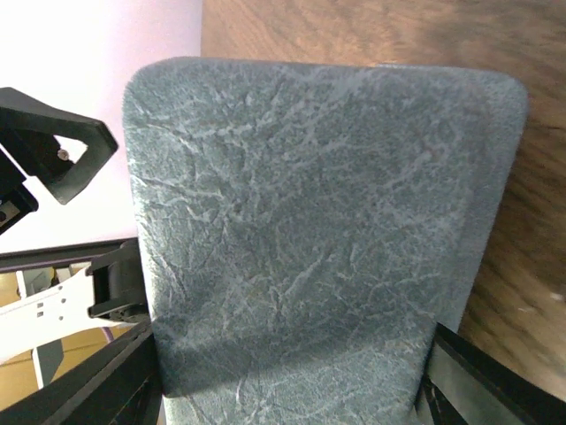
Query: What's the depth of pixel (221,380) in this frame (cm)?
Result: 8.3
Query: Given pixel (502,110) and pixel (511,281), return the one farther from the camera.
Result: pixel (511,281)
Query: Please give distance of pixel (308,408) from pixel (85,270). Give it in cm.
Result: 37.7
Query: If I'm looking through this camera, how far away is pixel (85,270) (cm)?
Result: 38.4
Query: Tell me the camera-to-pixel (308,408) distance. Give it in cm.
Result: 8.4
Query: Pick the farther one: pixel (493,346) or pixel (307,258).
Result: pixel (493,346)
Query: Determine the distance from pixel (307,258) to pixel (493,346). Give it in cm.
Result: 8.6
